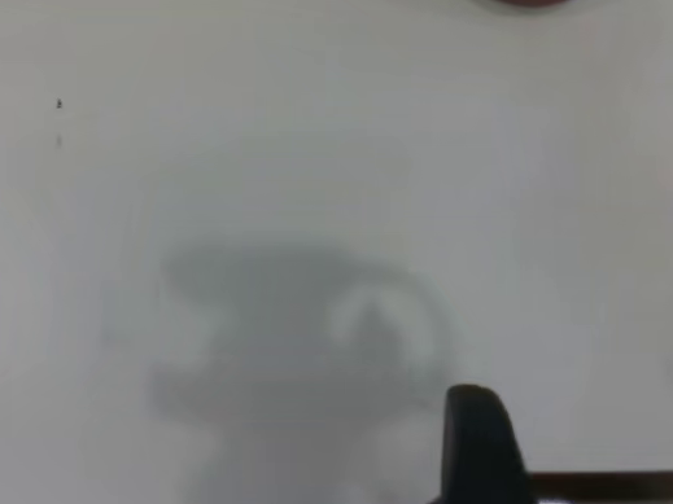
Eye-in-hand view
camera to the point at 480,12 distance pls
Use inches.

18.4 in

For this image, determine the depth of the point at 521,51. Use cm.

46.6 cm

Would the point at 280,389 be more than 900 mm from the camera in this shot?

no

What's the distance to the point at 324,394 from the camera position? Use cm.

45.2 cm

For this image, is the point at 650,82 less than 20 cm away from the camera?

no

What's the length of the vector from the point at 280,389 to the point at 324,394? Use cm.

2.5 cm

